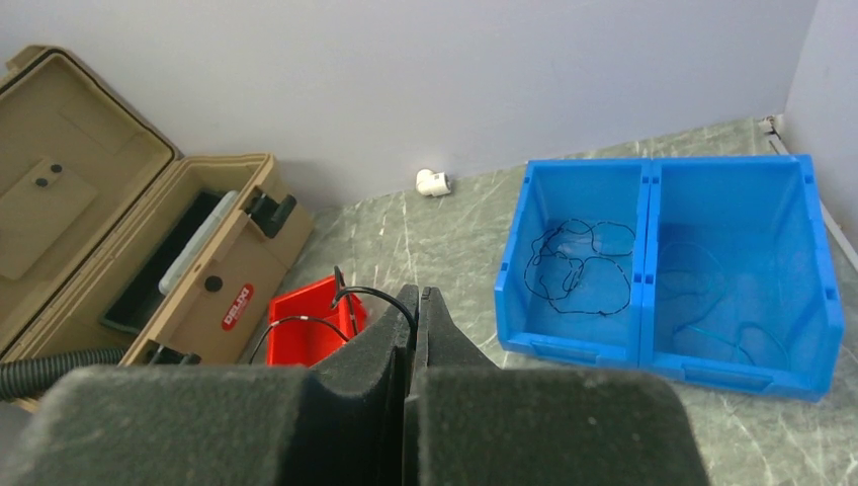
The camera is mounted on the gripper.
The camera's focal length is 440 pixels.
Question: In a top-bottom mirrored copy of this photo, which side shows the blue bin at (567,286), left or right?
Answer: Right.

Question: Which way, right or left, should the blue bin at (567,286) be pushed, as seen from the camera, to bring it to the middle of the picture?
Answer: Left.

